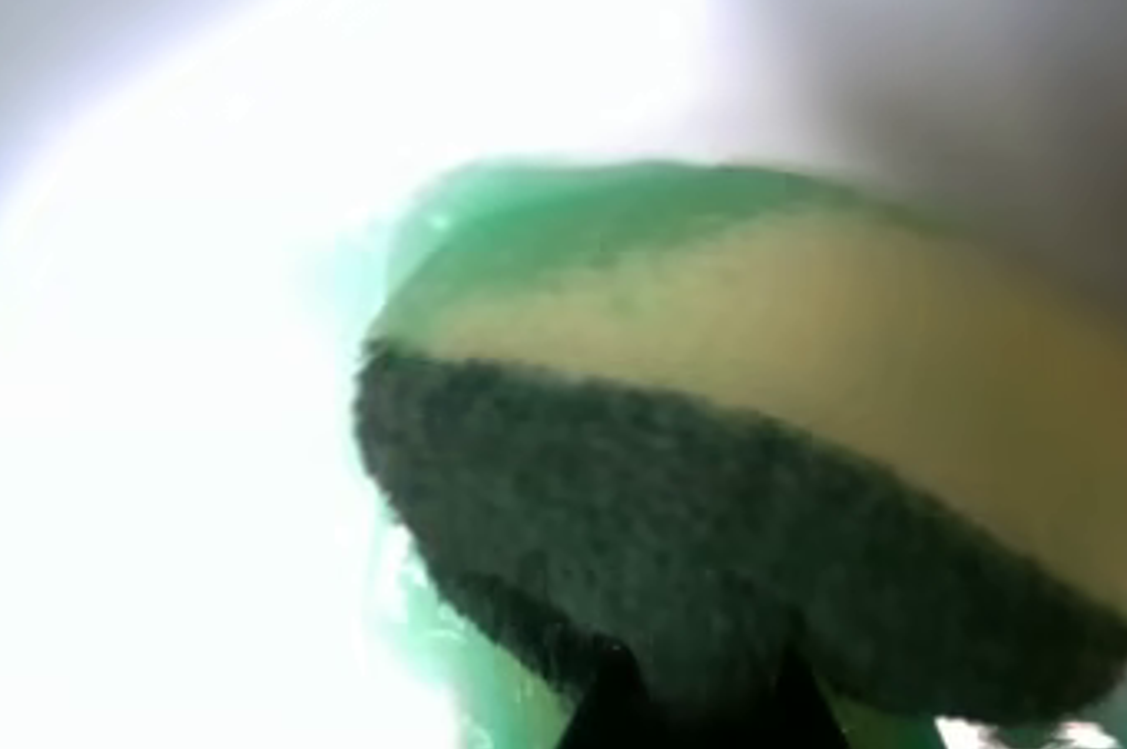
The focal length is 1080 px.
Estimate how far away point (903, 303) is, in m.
0.089
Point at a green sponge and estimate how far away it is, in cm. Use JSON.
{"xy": [760, 439], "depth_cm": 8.6}
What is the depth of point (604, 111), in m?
0.084
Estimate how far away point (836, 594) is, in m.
0.091
